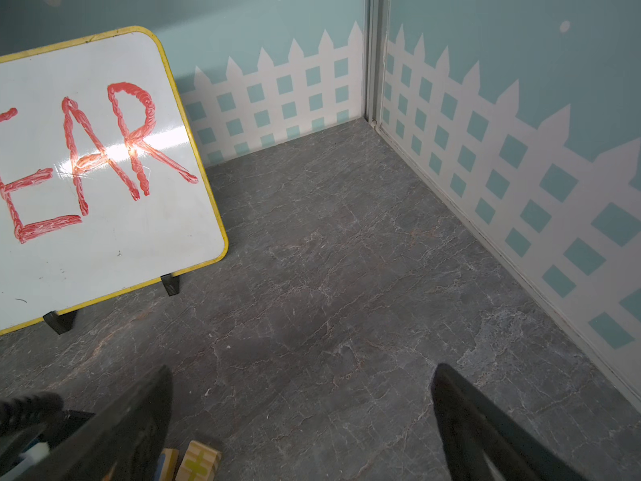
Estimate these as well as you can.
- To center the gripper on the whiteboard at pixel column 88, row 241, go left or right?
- Left
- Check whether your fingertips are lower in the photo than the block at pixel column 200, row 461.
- No
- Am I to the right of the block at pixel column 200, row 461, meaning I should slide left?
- Yes
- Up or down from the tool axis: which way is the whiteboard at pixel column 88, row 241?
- Down
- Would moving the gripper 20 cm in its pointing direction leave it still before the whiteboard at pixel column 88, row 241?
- Yes
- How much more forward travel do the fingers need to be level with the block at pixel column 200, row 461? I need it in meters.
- 0.071 m
